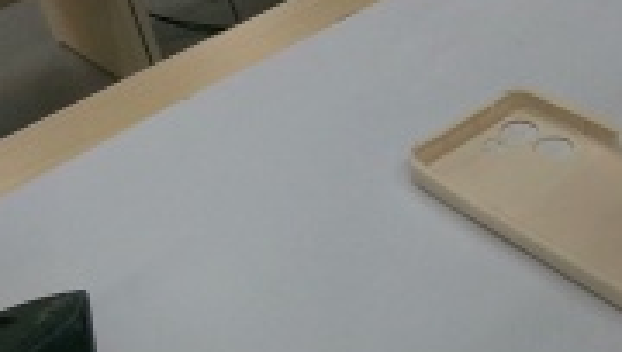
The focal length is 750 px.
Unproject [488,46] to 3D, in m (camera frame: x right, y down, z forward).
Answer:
(0.103, -0.074, 0.435)

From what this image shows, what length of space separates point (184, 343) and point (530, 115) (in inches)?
7.95

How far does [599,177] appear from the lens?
12.76 inches

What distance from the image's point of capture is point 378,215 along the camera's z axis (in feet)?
1.082

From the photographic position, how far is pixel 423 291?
287 mm

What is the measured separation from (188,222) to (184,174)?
0.135 feet

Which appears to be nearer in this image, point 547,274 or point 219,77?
point 547,274

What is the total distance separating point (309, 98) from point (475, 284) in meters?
0.174

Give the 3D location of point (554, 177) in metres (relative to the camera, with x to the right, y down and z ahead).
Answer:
(0.109, 0.001, 0.329)

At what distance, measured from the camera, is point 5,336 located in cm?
8.2

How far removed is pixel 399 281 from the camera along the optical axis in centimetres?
29.4

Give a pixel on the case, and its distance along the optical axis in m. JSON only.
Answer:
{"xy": [602, 208], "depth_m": 0.308}

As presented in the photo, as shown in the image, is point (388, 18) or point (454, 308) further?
point (388, 18)

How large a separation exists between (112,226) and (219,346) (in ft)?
0.336

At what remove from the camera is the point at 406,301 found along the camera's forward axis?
28.4cm

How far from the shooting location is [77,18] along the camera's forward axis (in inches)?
78.91

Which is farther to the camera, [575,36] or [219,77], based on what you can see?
[219,77]

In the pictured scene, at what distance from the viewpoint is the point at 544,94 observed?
36.9cm
